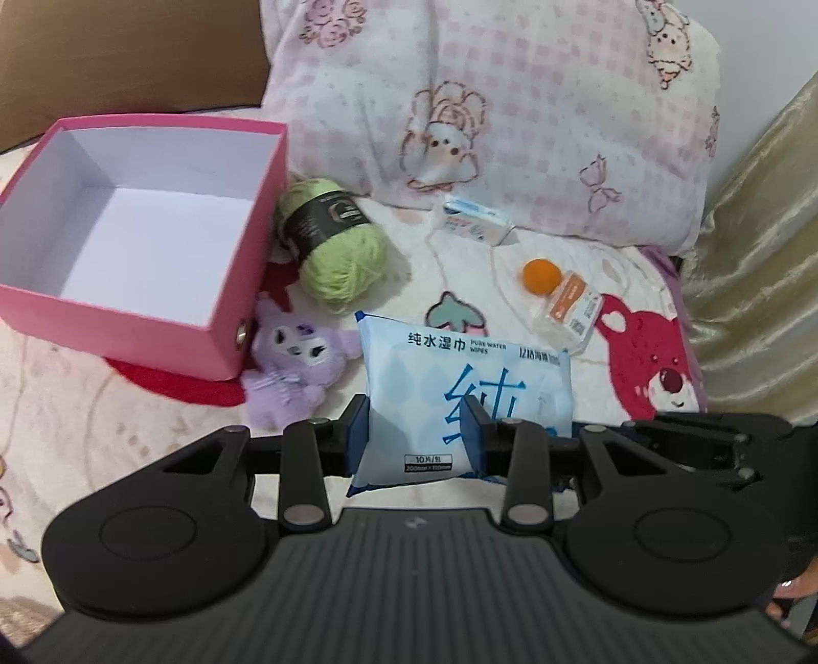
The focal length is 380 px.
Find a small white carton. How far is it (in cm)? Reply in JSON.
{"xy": [475, 219], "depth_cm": 40.5}
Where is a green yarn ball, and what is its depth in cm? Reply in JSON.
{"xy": [337, 250], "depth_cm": 31.1}
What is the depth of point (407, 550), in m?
0.052
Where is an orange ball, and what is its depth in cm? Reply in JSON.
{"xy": [542, 276], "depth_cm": 40.8}
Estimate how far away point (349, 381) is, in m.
0.321
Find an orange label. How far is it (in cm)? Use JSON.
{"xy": [563, 307], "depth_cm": 39.0}
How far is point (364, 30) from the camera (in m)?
0.312
